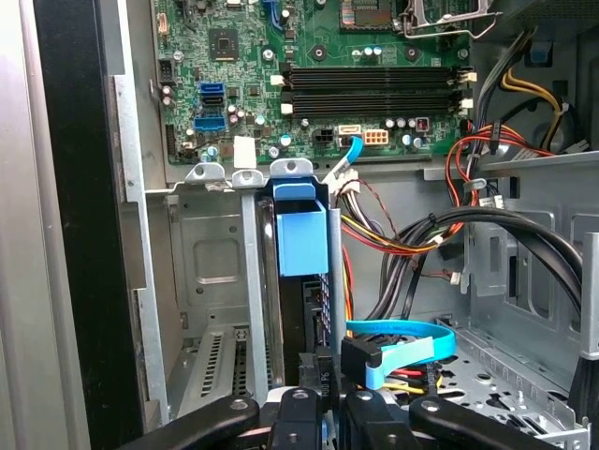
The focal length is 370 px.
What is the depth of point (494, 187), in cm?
28.2
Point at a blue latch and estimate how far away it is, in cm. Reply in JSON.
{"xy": [302, 238], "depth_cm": 15.6}
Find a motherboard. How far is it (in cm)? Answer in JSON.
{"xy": [298, 77], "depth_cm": 28.3}
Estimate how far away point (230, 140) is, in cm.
28.5
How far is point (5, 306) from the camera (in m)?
0.293
